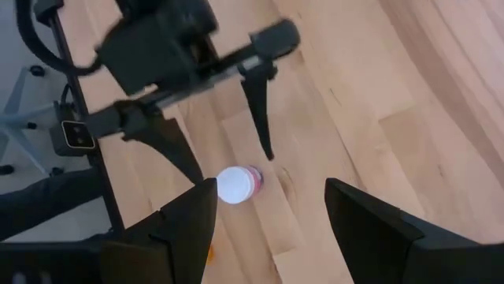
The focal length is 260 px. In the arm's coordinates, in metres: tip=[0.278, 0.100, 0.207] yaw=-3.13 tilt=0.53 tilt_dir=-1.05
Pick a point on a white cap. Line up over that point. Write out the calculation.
White cap: pixel (235, 182)
Spot straight below the gripper: (307, 174)
Error right in the image ≈ -0.068 m
Error up in the image ≈ -0.007 m
Image right, in the arm's axes = (cos(yaw), sin(yaw)) = (cos(-3.13), sin(-3.13)) = (-1.000, -0.012)
Image up, in the arm's axes = (-sin(yaw), cos(yaw)) = (0.012, -1.000)
Move = error right × image right + error up × image up = -0.068 × (-1.000, -0.012) + (-0.007) × (0.012, -1.000) = (0.068, 0.008) m
New position = tip + move = (0.278, 0.100) + (0.068, 0.008) = (0.346, 0.108) m
Distance to move = √(0.068² + 0.008²) = 0.068 m
Lined up to begin with (within 0.02 m)? 0.068 ≥ 0.02, so no
